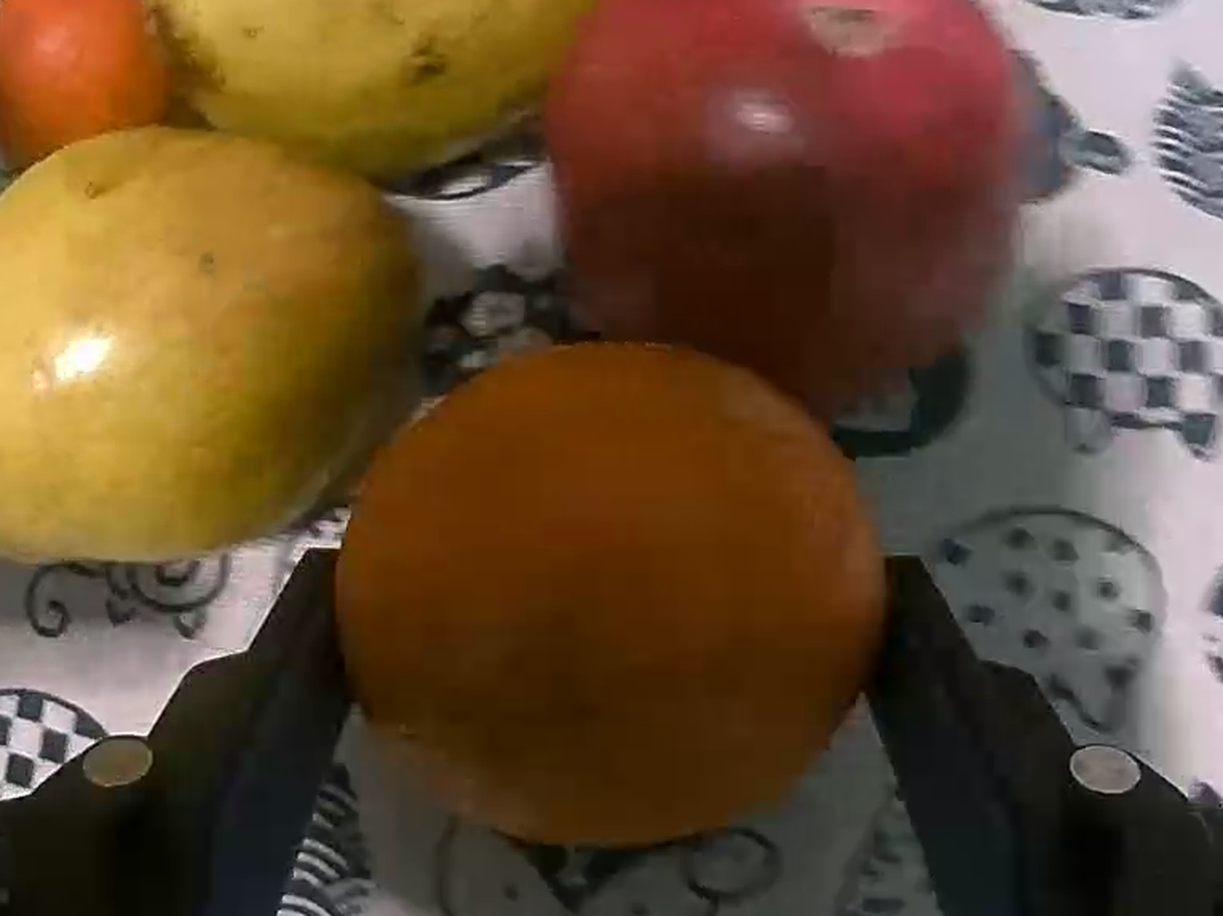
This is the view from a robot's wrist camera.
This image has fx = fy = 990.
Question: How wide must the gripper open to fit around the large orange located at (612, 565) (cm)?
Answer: 5.7cm

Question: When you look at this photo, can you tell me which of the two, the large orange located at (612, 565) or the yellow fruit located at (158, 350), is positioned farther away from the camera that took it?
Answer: The yellow fruit

